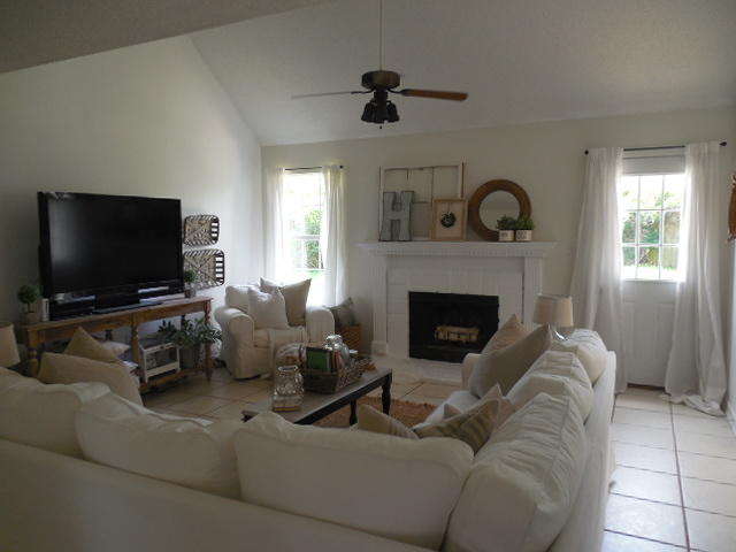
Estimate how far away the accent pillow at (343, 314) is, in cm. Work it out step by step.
Opposite edges: (346, 298), (355, 325)
True size ≈ 32.1 cm
Size in the image = √((355 - 346)² + (325 - 298)²) = 28 px
Focal length ≈ 530 px
Depth = focal length · true size / size in the image = 530 · 32.1 / 28 = 607.6 cm
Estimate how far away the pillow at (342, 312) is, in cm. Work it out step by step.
Opposite edges: (346, 298), (355, 325)
True size ≈ 32.1 cm
Size in the image = √((355 - 346)² + (325 - 298)²) = 28 px
Depth = focal length · true size / size in the image = 530 · 32.1 / 28 = 607.6 cm
